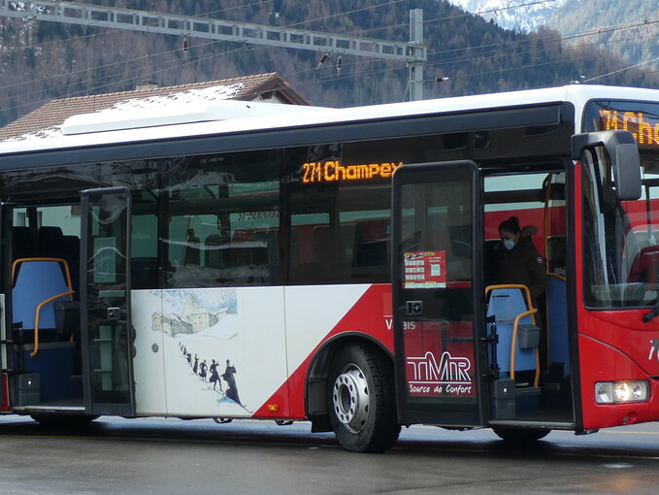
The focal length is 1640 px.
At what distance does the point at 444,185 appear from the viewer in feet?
43.8

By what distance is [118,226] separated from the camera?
15.6m

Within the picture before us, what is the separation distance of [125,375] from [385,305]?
309cm

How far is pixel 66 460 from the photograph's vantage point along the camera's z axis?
1429 centimetres

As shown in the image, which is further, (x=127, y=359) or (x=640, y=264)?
(x=127, y=359)

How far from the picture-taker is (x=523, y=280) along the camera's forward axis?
1313 cm

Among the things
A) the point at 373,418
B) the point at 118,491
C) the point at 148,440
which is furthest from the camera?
the point at 148,440

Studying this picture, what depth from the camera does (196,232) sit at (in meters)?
15.2

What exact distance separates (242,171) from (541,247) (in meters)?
3.09

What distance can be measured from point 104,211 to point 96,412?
1940 millimetres

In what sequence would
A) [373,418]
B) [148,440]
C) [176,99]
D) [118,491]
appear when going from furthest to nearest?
[176,99] → [148,440] → [373,418] → [118,491]

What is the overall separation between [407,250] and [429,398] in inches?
47.8

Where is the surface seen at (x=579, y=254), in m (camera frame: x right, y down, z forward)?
(1.90, 0.05, 12.60)

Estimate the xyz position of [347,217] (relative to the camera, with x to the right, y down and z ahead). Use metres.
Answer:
(0.16, -0.25, 14.08)

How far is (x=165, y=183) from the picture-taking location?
604 inches

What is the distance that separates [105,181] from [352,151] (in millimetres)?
2938

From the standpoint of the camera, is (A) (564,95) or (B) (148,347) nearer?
(A) (564,95)

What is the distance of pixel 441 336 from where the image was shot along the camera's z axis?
13257 mm

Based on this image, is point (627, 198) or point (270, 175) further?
point (270, 175)

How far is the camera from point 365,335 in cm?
1388

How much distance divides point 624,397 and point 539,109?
91.7 inches

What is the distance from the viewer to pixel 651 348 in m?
12.6

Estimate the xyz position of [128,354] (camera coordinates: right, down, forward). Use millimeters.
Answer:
(-1903, 1017, 15498)
